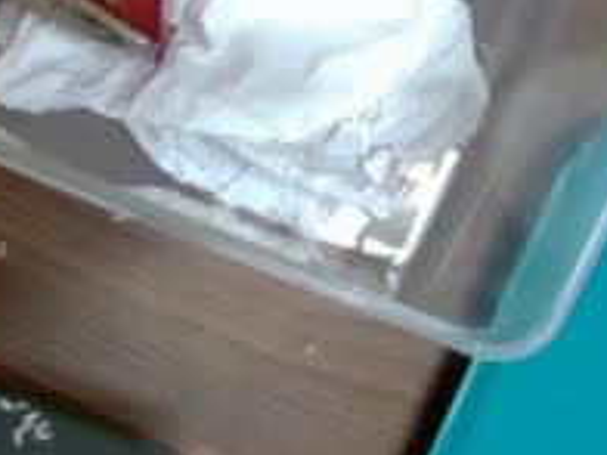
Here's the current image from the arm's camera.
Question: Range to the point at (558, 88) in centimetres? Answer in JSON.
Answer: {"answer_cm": 38.5}

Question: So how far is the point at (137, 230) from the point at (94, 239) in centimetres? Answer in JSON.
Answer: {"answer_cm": 1.6}

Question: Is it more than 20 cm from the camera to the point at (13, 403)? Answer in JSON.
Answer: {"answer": true}

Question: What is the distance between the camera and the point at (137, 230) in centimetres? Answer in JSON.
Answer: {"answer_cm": 37.1}

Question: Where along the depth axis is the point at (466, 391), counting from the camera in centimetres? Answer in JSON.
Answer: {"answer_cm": 39.4}

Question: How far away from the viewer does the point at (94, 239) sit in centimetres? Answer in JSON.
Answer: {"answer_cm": 36.7}

